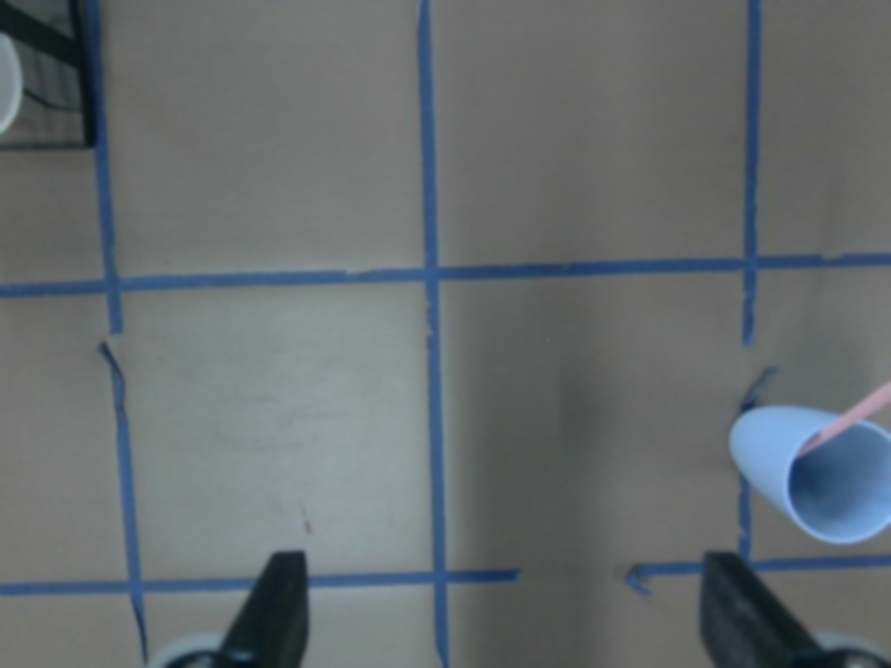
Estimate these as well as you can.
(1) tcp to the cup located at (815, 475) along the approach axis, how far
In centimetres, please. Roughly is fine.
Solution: about 30cm
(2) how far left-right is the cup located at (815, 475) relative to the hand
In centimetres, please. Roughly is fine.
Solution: 25cm to the right
